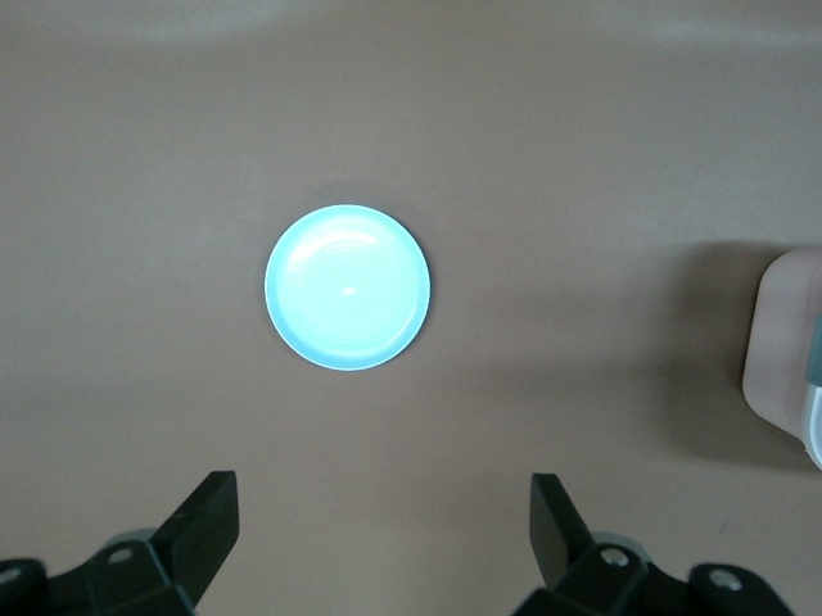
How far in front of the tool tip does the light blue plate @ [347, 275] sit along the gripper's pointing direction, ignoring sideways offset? 16.4 inches along the approach axis.
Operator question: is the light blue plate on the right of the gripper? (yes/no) no
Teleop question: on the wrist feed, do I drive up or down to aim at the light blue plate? Up, in its own frame.
